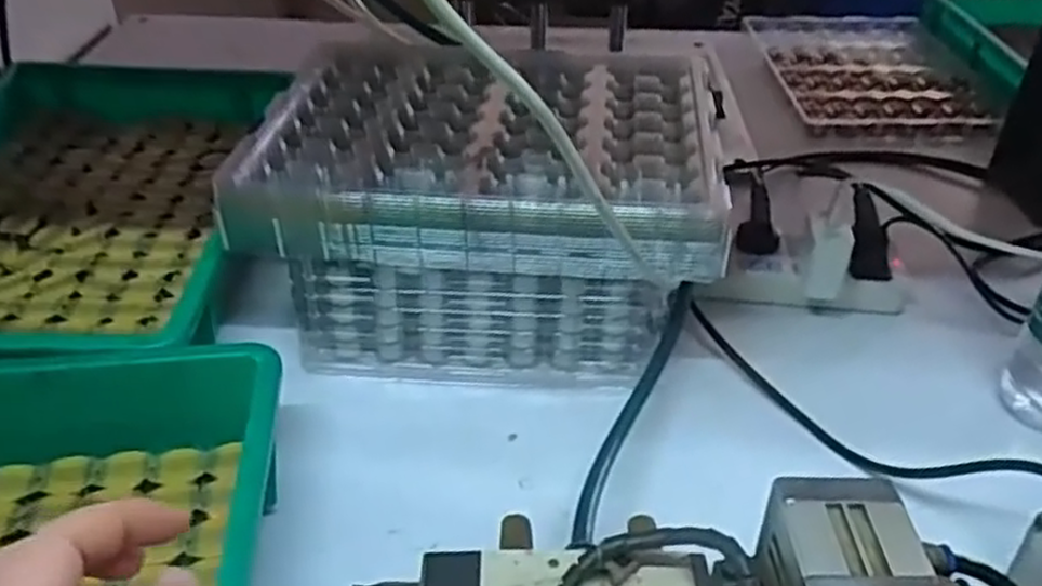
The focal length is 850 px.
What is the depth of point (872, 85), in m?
1.025
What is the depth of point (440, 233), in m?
0.583
